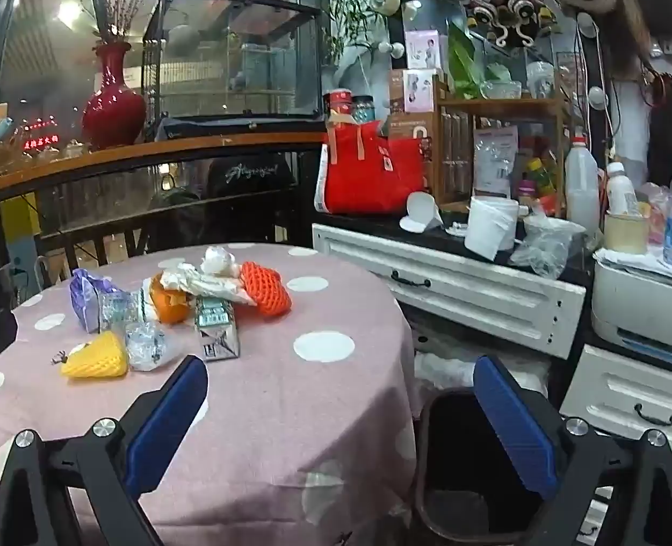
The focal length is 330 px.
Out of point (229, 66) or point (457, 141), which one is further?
point (229, 66)

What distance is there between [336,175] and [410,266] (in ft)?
1.259

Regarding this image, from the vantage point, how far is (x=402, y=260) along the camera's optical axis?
78.3 centimetres

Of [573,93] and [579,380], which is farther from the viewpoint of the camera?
[573,93]

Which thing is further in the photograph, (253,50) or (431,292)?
(253,50)

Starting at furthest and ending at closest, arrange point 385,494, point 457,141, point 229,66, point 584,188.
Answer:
point 229,66
point 457,141
point 584,188
point 385,494

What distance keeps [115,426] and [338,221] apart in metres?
0.920

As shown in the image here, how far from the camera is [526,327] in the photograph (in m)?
0.556

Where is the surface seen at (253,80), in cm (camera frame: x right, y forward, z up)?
(-35.5, 119.8, 80.9)

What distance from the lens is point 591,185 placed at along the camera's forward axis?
1.821 ft

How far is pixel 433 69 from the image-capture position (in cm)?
92.9

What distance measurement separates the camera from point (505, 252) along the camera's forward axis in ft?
1.939

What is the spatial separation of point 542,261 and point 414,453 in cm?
39.0

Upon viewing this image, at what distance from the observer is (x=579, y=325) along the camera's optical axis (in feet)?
1.561

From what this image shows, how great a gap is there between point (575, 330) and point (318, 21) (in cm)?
150.1

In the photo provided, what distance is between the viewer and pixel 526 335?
55.7 cm

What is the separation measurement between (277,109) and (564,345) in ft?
4.509

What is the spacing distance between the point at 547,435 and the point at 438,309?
684mm

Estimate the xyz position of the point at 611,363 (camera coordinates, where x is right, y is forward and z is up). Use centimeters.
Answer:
(49.9, 42.7, -16.9)

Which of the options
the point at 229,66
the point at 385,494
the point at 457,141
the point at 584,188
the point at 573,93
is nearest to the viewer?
the point at 385,494

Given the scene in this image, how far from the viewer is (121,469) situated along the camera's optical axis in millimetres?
54

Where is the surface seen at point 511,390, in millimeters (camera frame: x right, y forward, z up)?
(50, 81, -34)

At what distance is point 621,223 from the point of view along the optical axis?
0.426 meters
